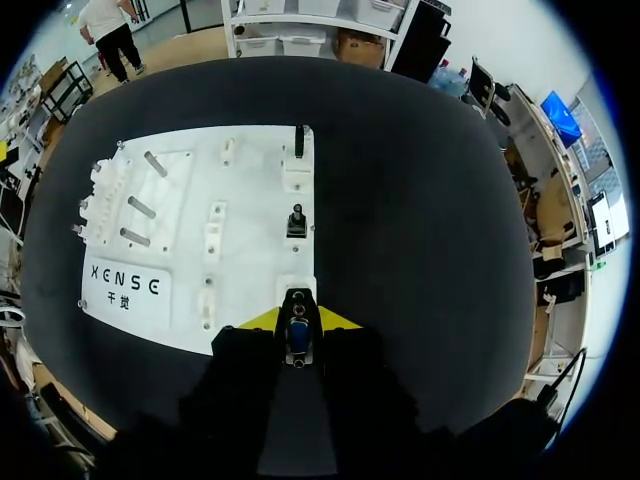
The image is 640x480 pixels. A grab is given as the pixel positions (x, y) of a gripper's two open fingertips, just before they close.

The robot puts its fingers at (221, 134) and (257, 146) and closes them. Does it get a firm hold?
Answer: No

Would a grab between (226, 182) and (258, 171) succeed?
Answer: No

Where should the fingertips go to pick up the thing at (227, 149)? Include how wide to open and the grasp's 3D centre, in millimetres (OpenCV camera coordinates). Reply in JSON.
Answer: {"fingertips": [[218, 147], [242, 156]], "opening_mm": 35, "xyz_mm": [-87, -91, 212]}

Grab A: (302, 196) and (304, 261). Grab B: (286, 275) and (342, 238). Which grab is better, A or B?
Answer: A

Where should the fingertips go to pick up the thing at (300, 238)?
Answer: [[275, 226], [317, 228]]

